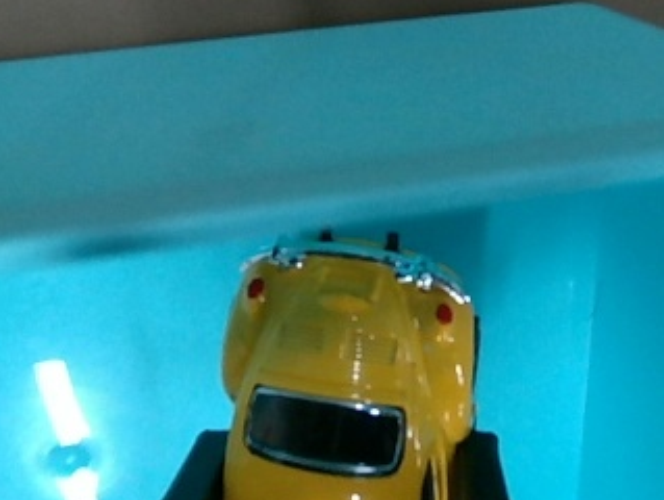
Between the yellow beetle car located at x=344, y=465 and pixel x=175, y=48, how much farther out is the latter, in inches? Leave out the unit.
1.4
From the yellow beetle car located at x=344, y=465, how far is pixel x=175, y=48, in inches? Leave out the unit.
3.7
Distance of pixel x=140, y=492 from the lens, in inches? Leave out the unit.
9.6
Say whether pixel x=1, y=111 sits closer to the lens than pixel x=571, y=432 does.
Yep
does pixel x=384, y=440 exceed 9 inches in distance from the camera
Nope
